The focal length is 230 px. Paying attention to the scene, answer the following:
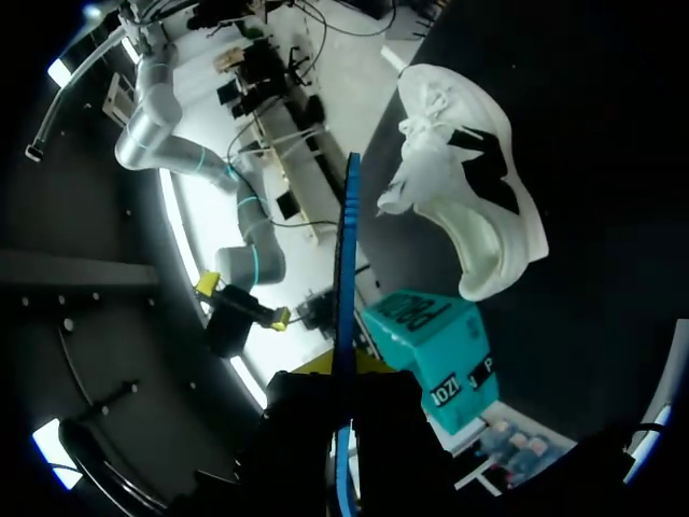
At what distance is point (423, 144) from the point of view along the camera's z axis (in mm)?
193

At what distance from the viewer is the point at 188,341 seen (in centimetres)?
259.8

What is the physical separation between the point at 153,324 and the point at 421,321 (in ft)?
10.865

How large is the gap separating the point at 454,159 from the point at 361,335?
2.846 metres

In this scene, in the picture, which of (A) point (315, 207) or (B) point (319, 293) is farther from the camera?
(A) point (315, 207)

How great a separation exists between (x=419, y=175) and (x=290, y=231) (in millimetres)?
3100

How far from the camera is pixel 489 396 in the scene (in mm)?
383

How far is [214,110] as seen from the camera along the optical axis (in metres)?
2.989

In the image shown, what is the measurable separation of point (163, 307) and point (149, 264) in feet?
2.222

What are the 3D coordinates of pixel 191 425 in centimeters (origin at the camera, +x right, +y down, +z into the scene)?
(-189.8, 199.0, 177.0)

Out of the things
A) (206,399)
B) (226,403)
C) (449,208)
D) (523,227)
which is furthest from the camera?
(226,403)

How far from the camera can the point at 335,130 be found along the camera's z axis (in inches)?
95.67

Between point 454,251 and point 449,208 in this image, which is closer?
point 449,208

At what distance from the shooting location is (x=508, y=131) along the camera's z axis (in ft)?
0.535

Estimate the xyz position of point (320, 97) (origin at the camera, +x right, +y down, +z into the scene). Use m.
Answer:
(-0.309, -2.068, 2.255)

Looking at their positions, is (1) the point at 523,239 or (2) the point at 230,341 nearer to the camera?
(1) the point at 523,239

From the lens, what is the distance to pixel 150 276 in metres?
2.202

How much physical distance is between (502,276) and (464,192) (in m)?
0.093

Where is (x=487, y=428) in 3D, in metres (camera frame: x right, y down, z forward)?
(1.811, 2.088, 1.902)

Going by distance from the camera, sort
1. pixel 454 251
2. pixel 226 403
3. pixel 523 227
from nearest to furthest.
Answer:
pixel 523 227 < pixel 454 251 < pixel 226 403

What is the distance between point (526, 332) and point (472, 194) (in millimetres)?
263

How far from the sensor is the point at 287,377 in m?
0.074

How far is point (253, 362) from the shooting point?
305.1 cm
